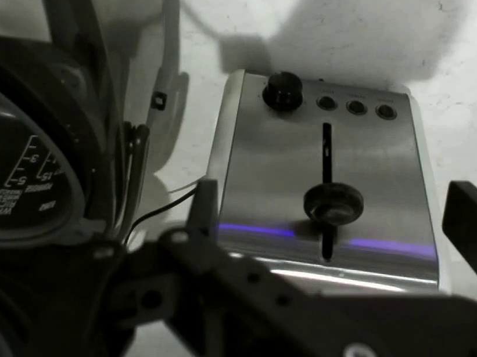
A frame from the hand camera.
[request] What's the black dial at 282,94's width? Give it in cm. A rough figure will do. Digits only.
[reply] 3
